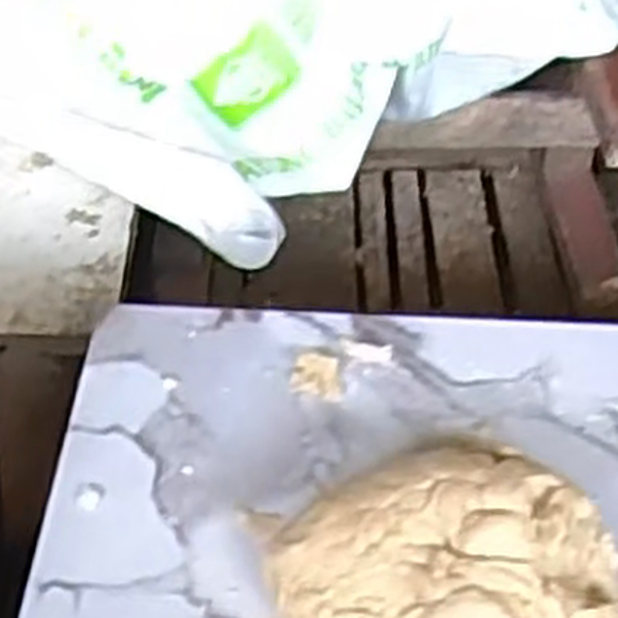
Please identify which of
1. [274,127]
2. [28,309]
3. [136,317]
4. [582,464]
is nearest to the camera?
[582,464]

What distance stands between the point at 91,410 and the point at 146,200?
1.279ft

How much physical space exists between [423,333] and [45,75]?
0.515m

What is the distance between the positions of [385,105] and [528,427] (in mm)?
493

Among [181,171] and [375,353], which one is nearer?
[375,353]

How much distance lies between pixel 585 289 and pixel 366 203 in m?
0.275

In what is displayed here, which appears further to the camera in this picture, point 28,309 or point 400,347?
point 28,309

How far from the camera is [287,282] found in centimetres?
117.4

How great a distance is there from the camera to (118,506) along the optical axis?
0.528 metres

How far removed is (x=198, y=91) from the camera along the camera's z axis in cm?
99.8

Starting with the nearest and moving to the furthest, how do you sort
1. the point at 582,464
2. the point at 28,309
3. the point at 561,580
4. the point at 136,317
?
the point at 561,580 → the point at 582,464 → the point at 136,317 → the point at 28,309

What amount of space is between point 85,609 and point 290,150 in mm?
577

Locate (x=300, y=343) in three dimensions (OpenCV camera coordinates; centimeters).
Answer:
(-0.4, 1.8, 59.9)

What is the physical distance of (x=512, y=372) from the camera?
23.16 inches

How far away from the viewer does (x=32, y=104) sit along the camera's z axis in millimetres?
943

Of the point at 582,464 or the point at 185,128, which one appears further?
the point at 185,128

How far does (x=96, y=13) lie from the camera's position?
100.3cm

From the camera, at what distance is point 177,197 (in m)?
0.922

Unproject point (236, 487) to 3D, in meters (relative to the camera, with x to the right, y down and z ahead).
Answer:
(-0.035, 0.085, 0.538)

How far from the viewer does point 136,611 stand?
49.3 centimetres

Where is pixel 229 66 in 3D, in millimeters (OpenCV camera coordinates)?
(-72, -220, 1007)

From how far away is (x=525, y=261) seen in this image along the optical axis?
120.5 cm

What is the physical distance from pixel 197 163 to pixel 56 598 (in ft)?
1.629
